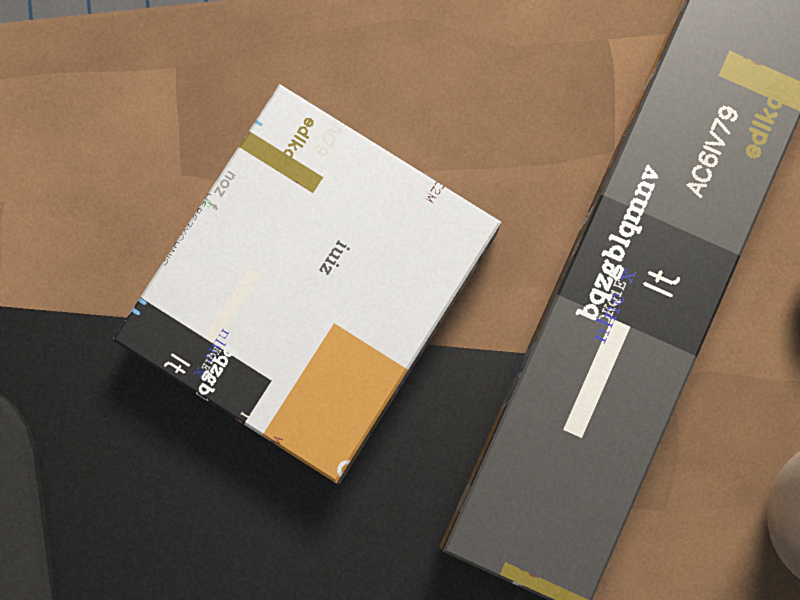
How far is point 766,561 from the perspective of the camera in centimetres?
47.6

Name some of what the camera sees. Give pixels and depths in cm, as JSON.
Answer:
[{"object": "box", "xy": [308, 283], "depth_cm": 45.6}]

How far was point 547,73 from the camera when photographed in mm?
493

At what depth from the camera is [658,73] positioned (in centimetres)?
45.1

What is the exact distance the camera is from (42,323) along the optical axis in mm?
483

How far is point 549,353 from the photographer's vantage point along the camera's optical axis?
44.2 centimetres

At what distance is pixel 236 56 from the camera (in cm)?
49.3

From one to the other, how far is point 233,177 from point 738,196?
0.142m

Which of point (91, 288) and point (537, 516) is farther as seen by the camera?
point (91, 288)

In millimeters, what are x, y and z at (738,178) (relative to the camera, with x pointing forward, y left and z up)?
(448, -94, 34)

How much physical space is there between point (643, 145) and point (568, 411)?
0.077 metres

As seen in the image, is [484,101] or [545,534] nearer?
[545,534]

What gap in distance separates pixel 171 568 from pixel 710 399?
167 millimetres

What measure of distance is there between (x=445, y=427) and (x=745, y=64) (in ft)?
0.446

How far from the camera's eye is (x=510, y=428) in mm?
440

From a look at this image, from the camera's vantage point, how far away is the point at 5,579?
0.464 m

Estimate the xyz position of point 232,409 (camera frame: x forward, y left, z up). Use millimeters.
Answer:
(452, 47, -31)
